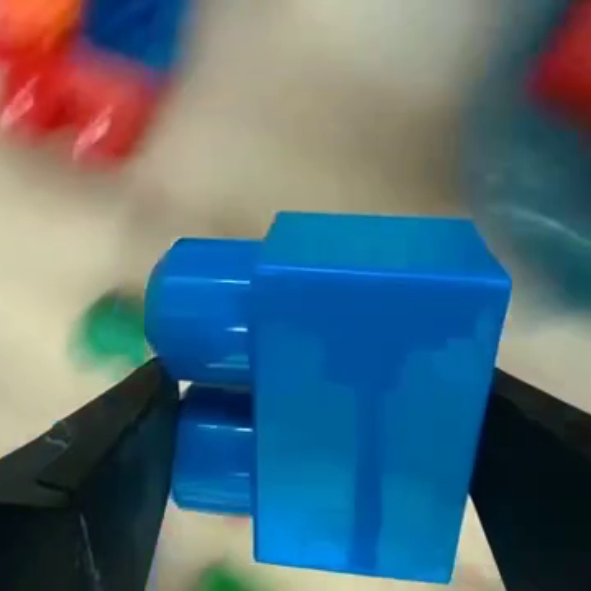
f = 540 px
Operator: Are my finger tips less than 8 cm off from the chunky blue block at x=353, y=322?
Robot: Yes
